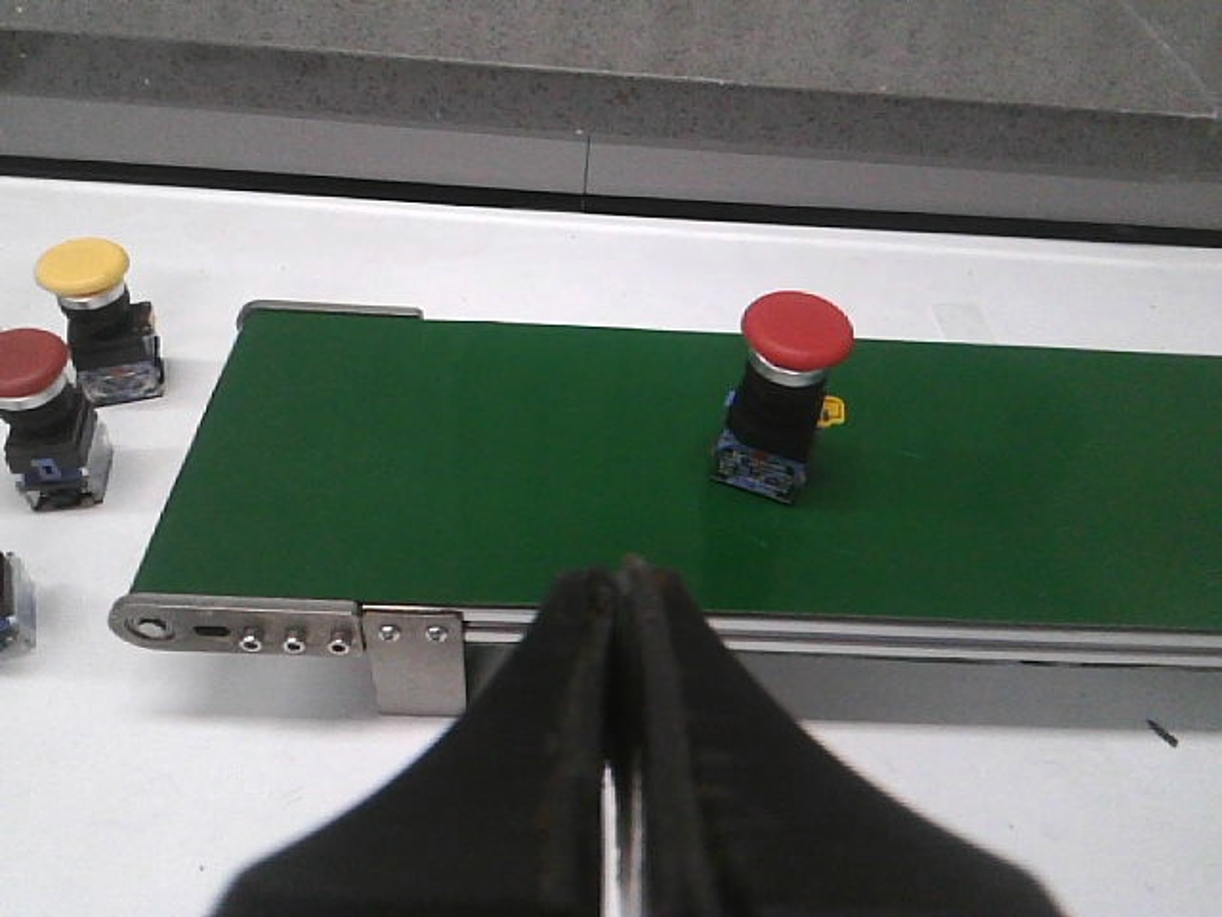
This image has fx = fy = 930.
Set the gripper width for the red button near (799,333): how wide is it, in centimeters? Return JSON.
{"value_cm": 3.8}

From this vantage point, how far off is the red button near (799,333), in centimeters? Return JSON.
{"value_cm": 32.0}

